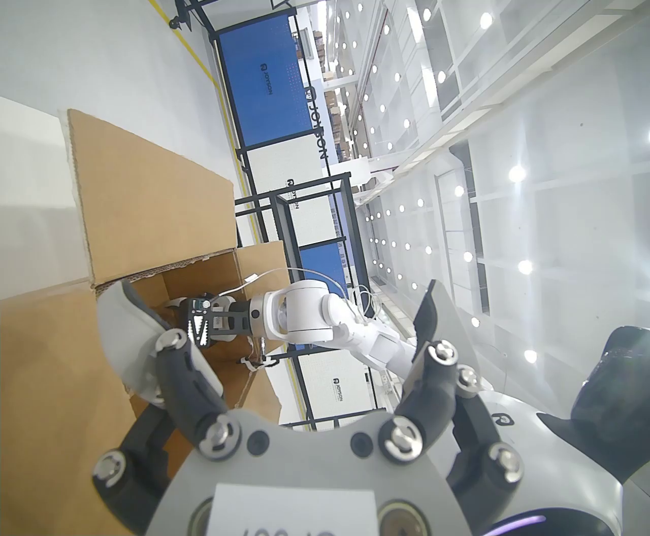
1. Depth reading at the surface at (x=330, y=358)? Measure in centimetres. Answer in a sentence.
Seen from the camera, the surface at (x=330, y=358) lies at a depth of 323 centimeters.
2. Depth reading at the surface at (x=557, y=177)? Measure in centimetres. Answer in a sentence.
Seen from the camera, the surface at (x=557, y=177) lies at a depth of 296 centimeters.
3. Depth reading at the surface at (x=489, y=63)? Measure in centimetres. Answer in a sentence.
Seen from the camera, the surface at (x=489, y=63) lies at a depth of 317 centimeters.
